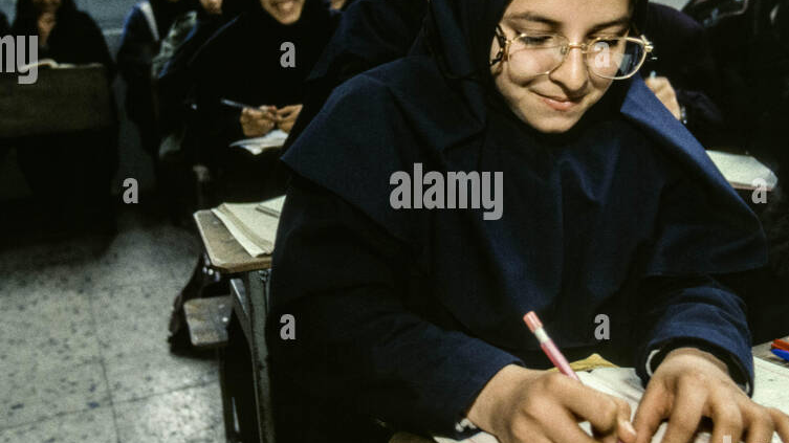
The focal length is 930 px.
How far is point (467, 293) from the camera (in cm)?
75.5
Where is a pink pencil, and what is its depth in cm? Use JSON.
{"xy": [570, 373], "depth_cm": 61.5}
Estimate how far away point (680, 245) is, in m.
0.796
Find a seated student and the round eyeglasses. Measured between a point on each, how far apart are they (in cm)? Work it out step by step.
Seated student: at (516, 250), depth ~ 75.9 cm
Round eyeglasses: at (560, 47), depth ~ 74.3 cm
Gap across the image ~ 16.6 cm
Depth gap = 75.9 - 74.3 = 1.6 cm
Distance = sqrt(gap across the image**2 + depth gap**2) = sqrt(16.6**2 + 1.6**2) = 16.7 cm
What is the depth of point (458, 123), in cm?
75.7
